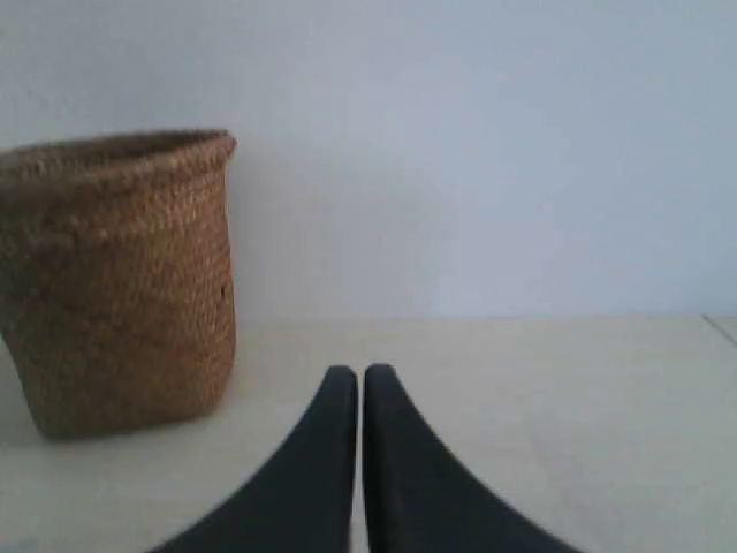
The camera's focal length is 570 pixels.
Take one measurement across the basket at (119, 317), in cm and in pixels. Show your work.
Actual size: about 31.6 cm
Edges: (118, 136), (118, 431)
Apparent size = 431 - 136 = 295 px
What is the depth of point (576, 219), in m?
0.658
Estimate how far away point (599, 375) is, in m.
0.570
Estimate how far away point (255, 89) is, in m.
0.625
